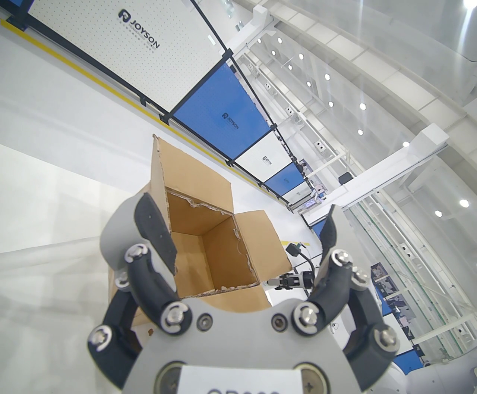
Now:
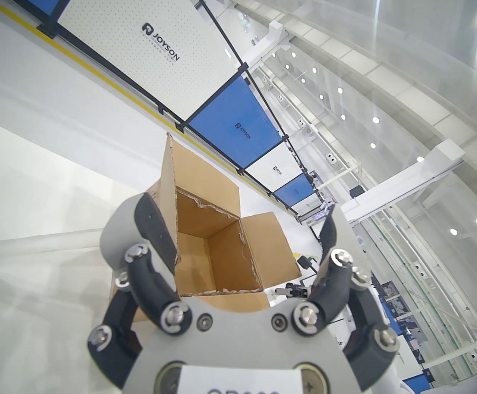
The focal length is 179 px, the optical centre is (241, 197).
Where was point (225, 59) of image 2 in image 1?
[209, 46]
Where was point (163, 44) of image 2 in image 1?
[141, 31]
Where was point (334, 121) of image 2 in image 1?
[322, 109]
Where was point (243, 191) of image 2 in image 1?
[233, 183]
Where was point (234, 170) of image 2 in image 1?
[223, 161]
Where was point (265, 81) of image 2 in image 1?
[252, 68]
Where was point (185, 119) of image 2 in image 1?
[169, 110]
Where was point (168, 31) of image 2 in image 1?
[147, 17]
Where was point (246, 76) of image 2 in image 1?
[231, 63]
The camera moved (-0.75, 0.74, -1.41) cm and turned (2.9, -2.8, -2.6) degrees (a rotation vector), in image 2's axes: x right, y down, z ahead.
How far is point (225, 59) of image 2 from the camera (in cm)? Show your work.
Match in image 1: (209, 46)
Lens distortion: too large to triangulate
Depth ≈ 192.1 cm
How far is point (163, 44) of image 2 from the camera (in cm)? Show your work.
Match in image 1: (141, 31)
Lens distortion: too large to triangulate
Depth ≈ 165.5 cm
